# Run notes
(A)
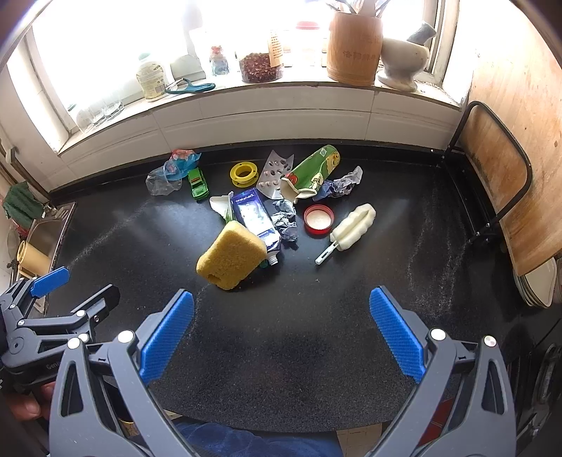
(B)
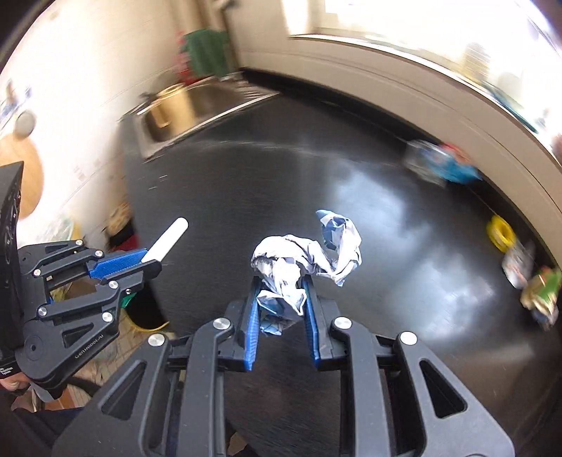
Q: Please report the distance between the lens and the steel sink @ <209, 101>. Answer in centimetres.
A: 57.3
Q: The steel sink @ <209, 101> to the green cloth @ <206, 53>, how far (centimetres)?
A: 18.2
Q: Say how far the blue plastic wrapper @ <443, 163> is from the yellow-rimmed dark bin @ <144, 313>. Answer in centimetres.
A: 90.5
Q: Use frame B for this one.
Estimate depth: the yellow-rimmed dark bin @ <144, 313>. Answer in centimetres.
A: 58.1
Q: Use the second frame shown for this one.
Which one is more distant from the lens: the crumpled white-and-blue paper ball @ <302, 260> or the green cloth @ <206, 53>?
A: green cloth
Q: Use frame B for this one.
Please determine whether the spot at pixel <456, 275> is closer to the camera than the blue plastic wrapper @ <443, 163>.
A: yes
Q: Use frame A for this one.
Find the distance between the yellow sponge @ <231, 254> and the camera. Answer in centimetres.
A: 27.3
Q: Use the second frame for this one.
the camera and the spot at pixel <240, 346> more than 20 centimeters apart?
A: no
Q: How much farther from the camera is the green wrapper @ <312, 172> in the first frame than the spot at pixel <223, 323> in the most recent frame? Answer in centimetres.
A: 29.6
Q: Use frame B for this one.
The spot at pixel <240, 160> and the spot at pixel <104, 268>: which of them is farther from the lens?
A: spot at pixel <240, 160>
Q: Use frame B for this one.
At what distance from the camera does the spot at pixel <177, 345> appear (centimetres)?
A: 6.8
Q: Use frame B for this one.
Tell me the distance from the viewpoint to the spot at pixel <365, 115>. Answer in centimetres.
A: 41.3
